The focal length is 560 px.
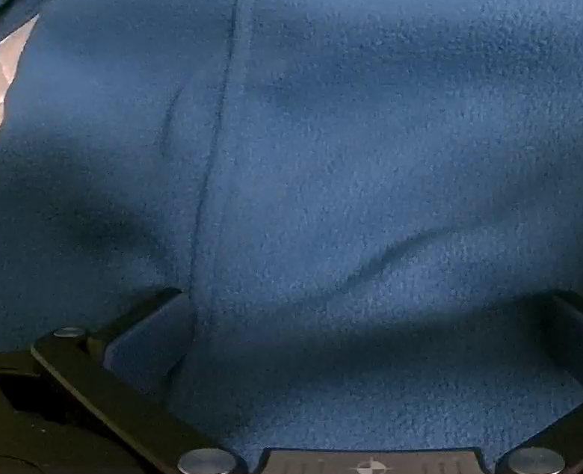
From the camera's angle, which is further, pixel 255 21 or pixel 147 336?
pixel 255 21

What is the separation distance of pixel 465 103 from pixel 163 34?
3.22 inches

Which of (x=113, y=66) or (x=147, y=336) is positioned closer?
(x=147, y=336)

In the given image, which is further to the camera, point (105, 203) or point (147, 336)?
point (105, 203)

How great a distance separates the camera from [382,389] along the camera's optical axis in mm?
120

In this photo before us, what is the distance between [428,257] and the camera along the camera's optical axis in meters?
0.125

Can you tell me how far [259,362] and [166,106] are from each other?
6.8 cm

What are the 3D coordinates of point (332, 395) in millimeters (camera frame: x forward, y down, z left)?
(121, 35, -8)

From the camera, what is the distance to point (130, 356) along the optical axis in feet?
0.337

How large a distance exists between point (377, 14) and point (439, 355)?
8.1cm

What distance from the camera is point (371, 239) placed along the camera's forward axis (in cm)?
12.7

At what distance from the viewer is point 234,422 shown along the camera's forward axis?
4.77 inches

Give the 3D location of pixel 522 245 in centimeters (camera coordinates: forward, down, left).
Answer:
(12.3, 0.3, -5.4)

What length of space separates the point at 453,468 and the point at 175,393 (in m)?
0.077

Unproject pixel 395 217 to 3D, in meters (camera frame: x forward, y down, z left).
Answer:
(0.127, -0.004, -0.024)

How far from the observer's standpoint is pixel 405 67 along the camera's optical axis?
12.7cm

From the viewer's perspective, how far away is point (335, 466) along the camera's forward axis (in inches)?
2.60

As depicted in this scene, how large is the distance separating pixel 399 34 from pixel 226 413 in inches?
3.81

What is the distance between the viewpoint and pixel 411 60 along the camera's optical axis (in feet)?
0.413

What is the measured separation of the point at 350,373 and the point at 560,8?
101mm

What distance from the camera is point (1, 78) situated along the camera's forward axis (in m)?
0.217
